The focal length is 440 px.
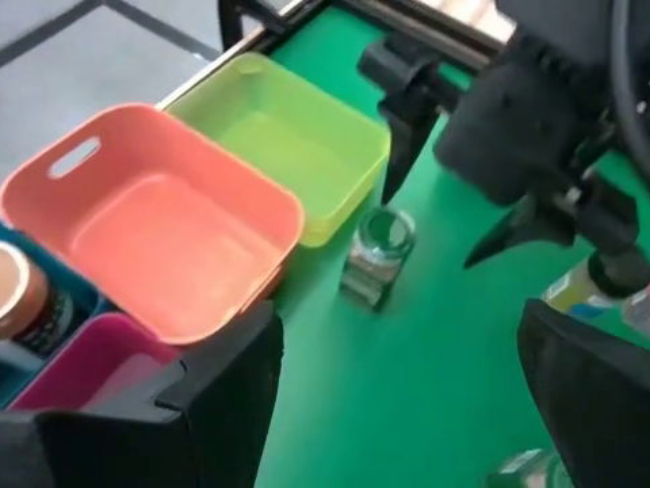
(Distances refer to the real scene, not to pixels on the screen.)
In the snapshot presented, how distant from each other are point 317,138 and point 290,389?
0.259 m

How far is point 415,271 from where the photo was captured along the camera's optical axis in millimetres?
422

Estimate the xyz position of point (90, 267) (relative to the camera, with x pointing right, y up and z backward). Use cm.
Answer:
(-20.2, -2.1, -39.3)

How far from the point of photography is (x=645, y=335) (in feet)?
1.313

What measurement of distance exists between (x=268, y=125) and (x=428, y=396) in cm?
32.2

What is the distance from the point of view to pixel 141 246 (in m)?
0.409

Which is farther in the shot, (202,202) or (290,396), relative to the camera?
(202,202)

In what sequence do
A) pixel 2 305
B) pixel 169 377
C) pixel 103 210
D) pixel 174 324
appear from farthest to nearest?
1. pixel 103 210
2. pixel 174 324
3. pixel 2 305
4. pixel 169 377

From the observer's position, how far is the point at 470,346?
0.389 m

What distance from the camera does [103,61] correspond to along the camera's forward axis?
64.17 inches

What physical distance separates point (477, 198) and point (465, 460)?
0.262 metres

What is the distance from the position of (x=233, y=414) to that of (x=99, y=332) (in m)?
0.283

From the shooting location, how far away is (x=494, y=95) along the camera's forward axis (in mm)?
185

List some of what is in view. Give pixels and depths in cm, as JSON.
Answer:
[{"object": "yellow-green tray", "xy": [329, 124], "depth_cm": 44.9}, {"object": "small jar", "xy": [378, 255], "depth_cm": 31.9}]

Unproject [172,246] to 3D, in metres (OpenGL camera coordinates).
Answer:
(-0.138, -0.002, -0.412)

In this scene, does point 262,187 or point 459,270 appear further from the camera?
point 459,270

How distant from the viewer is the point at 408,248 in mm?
321

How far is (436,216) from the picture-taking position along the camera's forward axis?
45.4 cm
